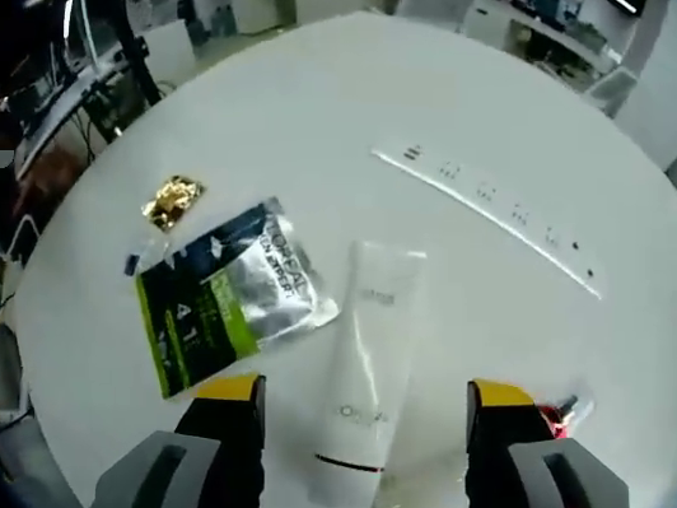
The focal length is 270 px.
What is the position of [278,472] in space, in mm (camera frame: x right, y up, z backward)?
(-45, -150, -137)

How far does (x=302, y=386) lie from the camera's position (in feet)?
0.55

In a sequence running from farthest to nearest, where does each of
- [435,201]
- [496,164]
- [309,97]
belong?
[309,97], [496,164], [435,201]

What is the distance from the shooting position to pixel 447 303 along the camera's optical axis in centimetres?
18.7

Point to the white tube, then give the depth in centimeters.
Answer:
(363, 395), 15.1 centimeters

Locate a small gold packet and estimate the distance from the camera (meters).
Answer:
(171, 200), 0.247 meters

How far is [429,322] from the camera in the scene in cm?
18.2

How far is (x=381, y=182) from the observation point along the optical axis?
241 millimetres

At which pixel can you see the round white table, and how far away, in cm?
(353, 105), 30.4 cm

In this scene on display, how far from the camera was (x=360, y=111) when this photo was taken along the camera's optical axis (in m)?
0.30

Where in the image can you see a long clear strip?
(488, 215)

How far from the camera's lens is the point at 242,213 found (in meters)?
0.23

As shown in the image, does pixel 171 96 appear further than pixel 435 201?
Yes

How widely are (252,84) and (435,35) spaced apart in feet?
1.58

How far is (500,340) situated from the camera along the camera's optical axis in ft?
0.56

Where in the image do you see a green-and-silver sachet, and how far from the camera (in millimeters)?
[228,311], 189 millimeters

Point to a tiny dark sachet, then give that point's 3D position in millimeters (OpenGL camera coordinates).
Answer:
[132,262], at (-211, -8, -216)

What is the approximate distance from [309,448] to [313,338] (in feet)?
0.26

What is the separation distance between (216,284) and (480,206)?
24.1 centimetres

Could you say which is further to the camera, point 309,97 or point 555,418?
point 309,97

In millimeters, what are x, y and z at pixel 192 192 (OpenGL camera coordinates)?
(-154, 64, -249)

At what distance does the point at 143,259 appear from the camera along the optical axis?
21.8 cm

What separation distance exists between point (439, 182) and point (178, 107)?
430 mm
